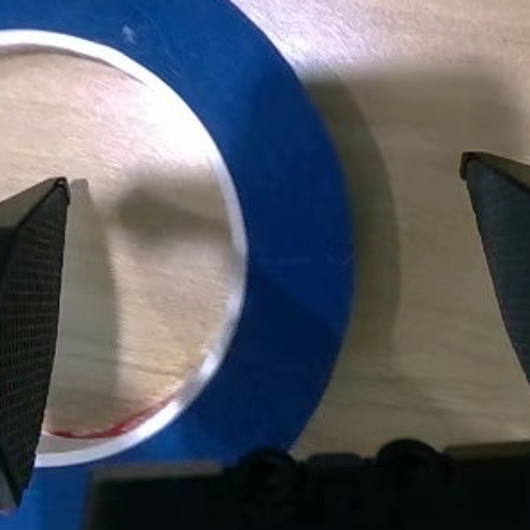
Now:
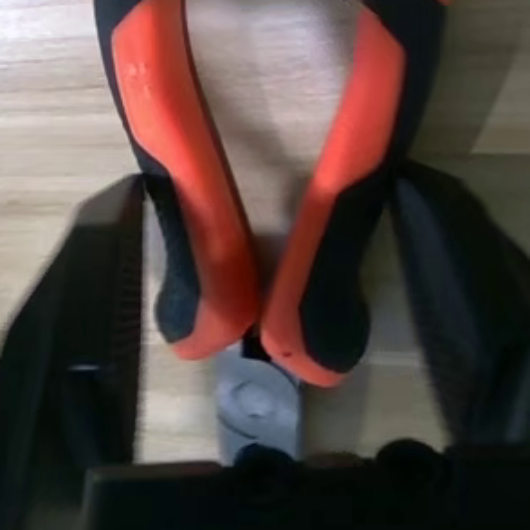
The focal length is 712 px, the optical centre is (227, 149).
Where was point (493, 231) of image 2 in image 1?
on the gripper
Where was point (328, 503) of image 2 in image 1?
on the gripper
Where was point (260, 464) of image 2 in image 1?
on the gripper
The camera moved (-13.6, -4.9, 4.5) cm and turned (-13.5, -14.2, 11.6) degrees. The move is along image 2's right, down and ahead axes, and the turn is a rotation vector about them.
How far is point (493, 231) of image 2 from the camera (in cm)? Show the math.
In image 1: it moves with the camera, so can't triangulate
Estimated depth ≈ 9.3 cm
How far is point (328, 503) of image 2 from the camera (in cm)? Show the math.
In image 1: it moves with the camera, so can't triangulate
Estimated depth ≈ 6.1 cm
